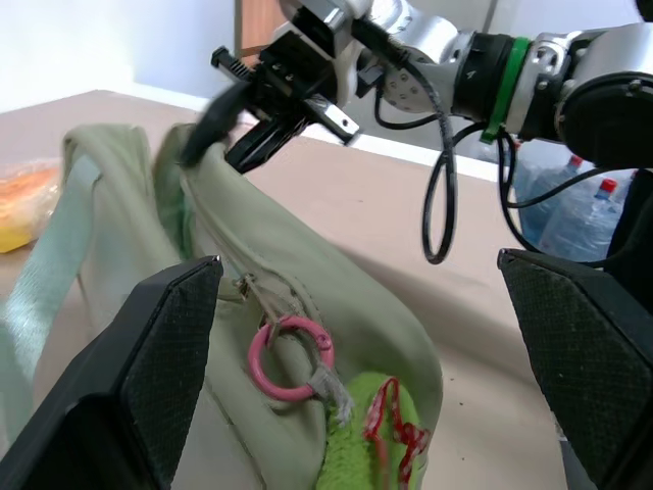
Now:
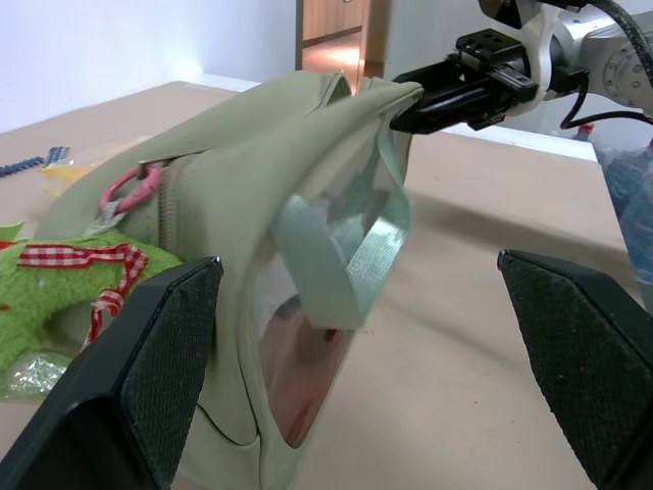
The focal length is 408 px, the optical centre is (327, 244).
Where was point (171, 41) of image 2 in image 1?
[96, 47]
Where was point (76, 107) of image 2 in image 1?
out of view
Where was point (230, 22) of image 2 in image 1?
[162, 30]
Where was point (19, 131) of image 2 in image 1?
out of view
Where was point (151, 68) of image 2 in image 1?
[73, 75]
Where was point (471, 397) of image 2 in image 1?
hidden
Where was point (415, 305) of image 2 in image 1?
hidden
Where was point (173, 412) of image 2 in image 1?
on the gripper
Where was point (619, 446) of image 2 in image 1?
on the gripper
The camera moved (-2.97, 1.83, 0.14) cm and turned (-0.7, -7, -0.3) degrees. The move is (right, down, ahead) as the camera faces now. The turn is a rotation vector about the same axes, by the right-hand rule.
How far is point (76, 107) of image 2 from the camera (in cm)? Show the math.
Same point in image 1: out of view, so can't triangulate
Depth by eye ≈ 63.5 cm
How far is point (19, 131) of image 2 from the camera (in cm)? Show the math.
Same point in image 1: out of view, so can't triangulate
Depth by eye ≈ 55.6 cm
